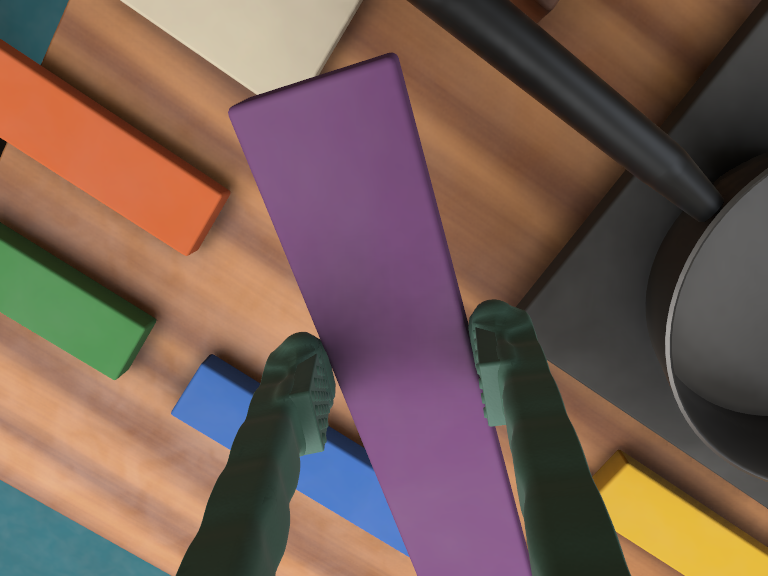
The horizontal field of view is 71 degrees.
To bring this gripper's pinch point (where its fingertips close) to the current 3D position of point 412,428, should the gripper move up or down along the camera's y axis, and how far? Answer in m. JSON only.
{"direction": "down", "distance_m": 0.026}

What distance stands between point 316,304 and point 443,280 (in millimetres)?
39

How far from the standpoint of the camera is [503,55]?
19.8cm

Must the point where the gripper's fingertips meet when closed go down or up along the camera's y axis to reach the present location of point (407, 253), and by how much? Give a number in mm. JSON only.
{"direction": "up", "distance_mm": 31}

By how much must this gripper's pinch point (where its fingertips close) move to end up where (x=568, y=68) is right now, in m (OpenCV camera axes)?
(0.064, -0.104, 0.028)

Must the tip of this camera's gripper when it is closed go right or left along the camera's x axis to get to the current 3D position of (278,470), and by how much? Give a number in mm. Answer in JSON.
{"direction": "left", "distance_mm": 27}

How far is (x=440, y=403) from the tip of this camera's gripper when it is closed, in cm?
2.1

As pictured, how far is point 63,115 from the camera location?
0.299 metres

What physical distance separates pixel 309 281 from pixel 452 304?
42 millimetres

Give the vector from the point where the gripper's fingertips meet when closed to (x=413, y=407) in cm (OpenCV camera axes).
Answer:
(0.4, 1.8, 0.4)

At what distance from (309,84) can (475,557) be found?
0.181m

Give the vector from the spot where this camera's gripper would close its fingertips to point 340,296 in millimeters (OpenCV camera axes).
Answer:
(-18, -19, -13)

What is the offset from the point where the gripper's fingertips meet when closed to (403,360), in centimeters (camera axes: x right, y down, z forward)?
(0.1, 0.1, -0.4)

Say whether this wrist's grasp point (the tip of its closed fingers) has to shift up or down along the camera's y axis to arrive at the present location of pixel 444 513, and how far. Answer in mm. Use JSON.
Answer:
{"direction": "down", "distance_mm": 62}

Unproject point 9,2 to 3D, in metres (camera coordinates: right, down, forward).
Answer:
(-0.734, -0.559, 1.049)

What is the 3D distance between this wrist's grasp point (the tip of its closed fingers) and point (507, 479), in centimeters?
6.7

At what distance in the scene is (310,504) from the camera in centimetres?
38.5

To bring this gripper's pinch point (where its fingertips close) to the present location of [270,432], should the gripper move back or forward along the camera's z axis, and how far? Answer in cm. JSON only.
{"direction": "back", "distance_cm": 5.0}

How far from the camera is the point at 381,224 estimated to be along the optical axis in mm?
147

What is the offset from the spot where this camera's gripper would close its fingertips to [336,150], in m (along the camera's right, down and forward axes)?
(-0.018, -0.057, -0.033)
